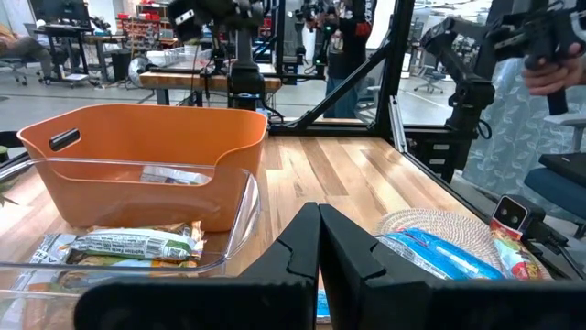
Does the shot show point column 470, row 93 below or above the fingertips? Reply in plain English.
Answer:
Point column 470, row 93 appears above the fingertips in the shot.
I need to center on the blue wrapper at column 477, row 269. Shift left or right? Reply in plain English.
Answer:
In this image, the blue wrapper at column 477, row 269 sits on the gripper's right.
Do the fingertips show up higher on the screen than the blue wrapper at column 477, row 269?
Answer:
Yes.
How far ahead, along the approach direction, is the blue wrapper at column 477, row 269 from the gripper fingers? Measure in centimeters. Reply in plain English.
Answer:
The approach depth from the fingertips to the blue wrapper at column 477, row 269 is about 14.8 centimeters.
